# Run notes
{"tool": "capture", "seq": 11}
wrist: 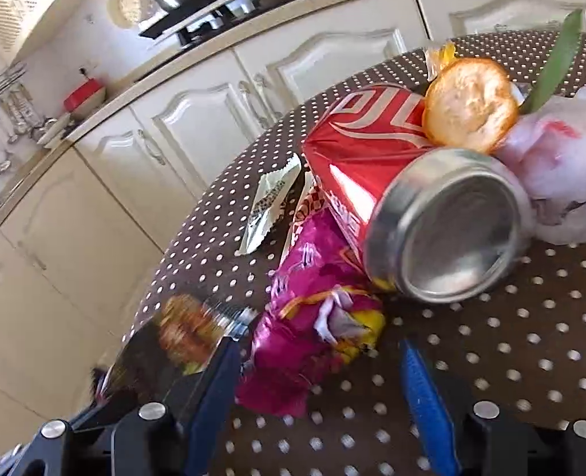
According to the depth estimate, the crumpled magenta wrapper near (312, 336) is 11.2 cm from the camera.
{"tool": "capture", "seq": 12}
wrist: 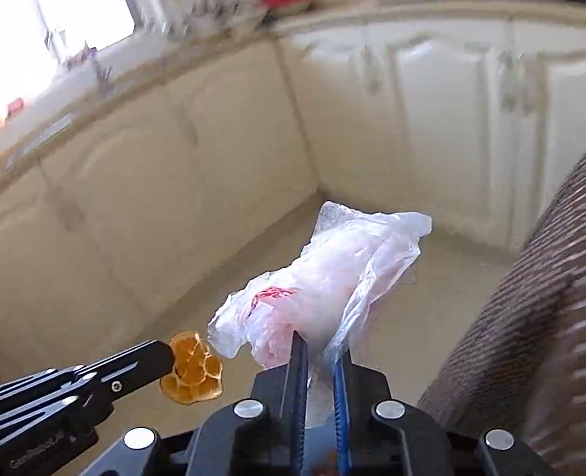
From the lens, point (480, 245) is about 101.6 cm away.
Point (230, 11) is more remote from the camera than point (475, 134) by 70.4 cm.
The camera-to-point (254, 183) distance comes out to 127.8 cm.
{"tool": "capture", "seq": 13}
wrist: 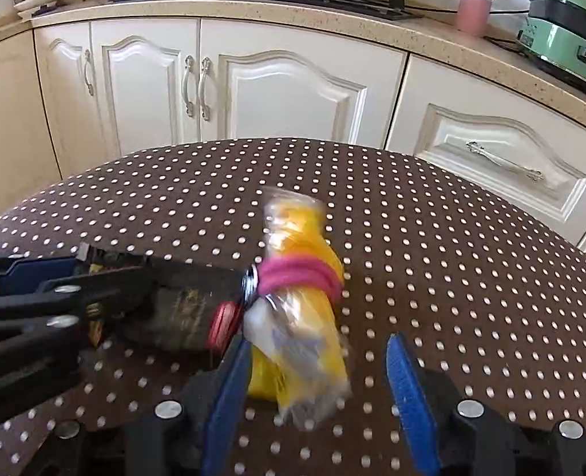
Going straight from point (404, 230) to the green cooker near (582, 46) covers 57.3 cm.
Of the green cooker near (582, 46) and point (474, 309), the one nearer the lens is point (474, 309).
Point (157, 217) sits 20.4 cm from the camera.
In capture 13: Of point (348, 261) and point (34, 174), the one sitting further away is point (34, 174).
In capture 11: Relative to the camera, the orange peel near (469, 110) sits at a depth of 12.7 cm.
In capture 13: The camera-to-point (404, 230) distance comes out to 21.6 cm.
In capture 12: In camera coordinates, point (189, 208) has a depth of 113.7 cm.
